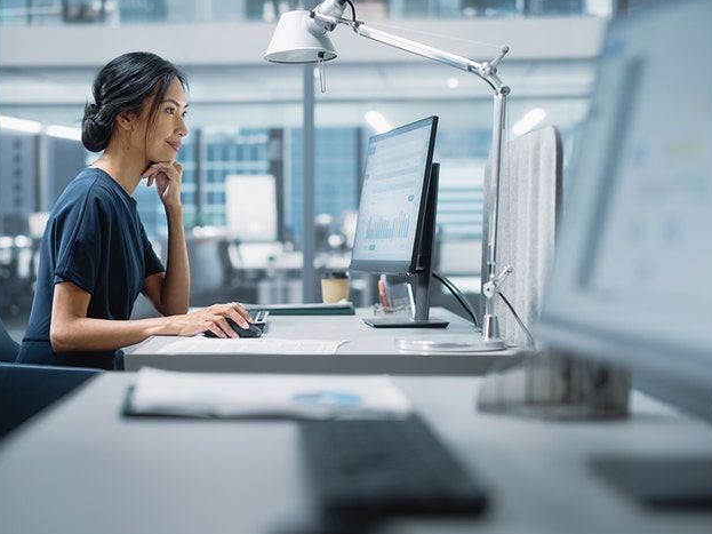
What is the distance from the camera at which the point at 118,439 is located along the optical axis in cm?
87

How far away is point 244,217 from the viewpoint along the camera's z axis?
4113mm

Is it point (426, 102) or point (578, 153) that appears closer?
point (578, 153)

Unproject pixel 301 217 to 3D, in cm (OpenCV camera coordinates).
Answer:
(-27, -24, 404)

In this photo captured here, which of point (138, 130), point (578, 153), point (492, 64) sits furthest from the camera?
point (138, 130)

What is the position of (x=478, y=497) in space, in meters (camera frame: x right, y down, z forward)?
(0.09, 0.17, 0.62)

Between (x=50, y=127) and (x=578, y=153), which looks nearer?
(x=578, y=153)

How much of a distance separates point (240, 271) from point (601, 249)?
3.39 meters

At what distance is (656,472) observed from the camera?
2.45 feet

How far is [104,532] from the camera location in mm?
595

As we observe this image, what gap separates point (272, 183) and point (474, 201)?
1.03 metres

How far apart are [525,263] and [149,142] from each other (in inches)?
43.4

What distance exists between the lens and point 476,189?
3.67 meters

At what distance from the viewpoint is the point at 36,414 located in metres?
1.91

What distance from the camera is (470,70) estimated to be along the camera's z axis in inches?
73.8

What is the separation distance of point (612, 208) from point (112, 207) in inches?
58.7

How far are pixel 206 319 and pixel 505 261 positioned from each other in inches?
27.7

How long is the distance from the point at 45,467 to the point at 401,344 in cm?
98

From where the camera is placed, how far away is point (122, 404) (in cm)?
104

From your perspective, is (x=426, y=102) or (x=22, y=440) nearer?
(x=22, y=440)

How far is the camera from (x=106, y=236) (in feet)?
6.62

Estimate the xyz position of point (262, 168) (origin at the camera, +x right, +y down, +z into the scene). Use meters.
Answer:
(-0.46, -0.49, 4.08)

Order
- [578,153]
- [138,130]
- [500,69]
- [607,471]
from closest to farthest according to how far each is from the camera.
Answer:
[607,471], [578,153], [138,130], [500,69]
